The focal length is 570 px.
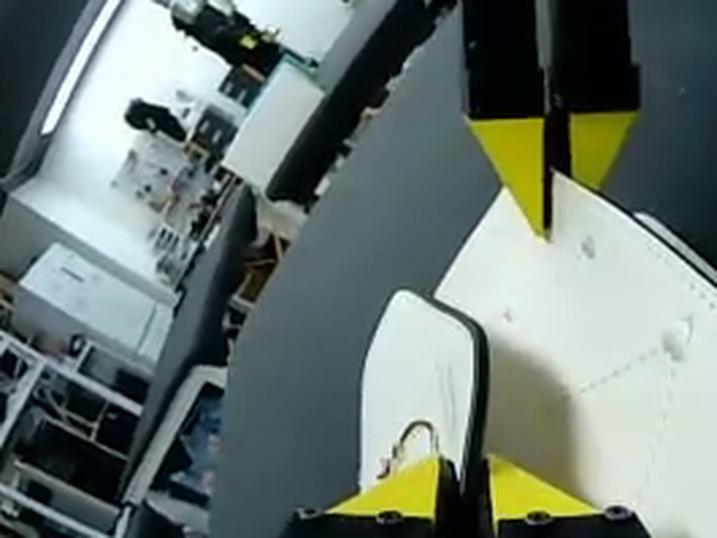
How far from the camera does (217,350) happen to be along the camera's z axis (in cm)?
155.6

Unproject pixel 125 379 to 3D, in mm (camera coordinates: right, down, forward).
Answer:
(-1957, 904, 4430)

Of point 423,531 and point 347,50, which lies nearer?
point 423,531

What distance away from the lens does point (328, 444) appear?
380 mm

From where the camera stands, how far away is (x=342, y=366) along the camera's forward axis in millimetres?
427

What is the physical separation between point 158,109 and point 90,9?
1.50m

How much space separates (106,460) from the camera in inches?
139.96

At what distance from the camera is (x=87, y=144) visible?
5.69 meters

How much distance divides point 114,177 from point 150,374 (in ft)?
8.05

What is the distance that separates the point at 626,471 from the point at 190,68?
5941 millimetres

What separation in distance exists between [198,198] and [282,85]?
4.28 metres

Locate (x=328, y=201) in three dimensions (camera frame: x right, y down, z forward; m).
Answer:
(-0.040, -0.089, 0.753)

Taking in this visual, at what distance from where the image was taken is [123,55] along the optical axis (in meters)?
5.34

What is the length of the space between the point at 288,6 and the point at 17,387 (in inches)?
158.97

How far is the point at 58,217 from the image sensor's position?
5427 millimetres

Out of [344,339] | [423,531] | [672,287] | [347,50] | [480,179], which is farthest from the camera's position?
[347,50]

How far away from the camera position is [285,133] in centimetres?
158.3

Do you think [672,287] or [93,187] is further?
[93,187]

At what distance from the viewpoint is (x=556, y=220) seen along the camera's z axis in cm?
15.9

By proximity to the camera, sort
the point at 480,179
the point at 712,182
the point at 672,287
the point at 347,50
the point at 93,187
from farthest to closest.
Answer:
the point at 93,187
the point at 347,50
the point at 480,179
the point at 712,182
the point at 672,287

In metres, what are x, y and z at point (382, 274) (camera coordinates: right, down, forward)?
(0.019, 0.004, 0.443)

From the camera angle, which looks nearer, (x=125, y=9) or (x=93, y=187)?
(x=125, y=9)

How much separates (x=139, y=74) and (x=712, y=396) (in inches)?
243.19
